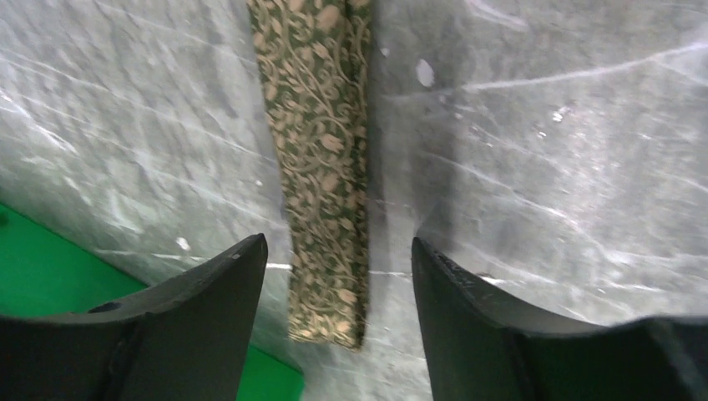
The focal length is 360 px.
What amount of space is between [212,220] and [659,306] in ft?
0.632

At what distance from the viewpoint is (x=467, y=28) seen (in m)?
0.114

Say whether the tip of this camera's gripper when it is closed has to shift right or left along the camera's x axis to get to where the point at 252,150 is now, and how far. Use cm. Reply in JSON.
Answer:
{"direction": "left", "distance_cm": 3.6}

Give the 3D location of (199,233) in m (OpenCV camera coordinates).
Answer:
(-0.076, 0.015, 0.178)

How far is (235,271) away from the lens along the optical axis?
0.111m

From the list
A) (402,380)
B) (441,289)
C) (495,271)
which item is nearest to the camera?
(441,289)

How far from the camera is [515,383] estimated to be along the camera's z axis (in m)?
0.058

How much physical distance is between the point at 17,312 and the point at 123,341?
5.85 inches

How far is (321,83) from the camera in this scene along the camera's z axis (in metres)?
0.117

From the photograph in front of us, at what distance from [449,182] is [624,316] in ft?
0.299

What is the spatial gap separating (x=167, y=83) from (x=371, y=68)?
85 millimetres

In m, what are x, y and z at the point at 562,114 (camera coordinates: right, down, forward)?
(0.069, -0.029, 0.118)

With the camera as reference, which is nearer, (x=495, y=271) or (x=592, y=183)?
(x=592, y=183)

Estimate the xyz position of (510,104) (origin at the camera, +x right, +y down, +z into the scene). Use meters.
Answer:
(0.053, -0.033, 0.120)

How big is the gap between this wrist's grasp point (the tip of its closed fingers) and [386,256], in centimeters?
2.4

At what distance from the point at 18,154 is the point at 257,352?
162 millimetres

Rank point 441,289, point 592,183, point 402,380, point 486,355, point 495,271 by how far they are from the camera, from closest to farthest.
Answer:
point 486,355 < point 441,289 < point 592,183 < point 495,271 < point 402,380

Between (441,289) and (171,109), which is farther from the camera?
(171,109)

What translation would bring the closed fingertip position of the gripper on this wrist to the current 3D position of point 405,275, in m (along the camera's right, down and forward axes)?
(0.029, 0.015, 0.011)

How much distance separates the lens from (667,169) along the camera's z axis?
11.8 centimetres

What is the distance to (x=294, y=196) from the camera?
0.457 feet

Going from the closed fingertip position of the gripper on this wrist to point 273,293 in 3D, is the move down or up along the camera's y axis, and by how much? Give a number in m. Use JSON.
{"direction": "down", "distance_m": 0.029}

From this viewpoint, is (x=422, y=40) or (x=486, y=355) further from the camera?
(x=422, y=40)

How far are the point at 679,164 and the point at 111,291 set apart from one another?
25.1cm

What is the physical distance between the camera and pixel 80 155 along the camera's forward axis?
17.4 cm

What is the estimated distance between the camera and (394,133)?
13.4cm

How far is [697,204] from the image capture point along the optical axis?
120 mm
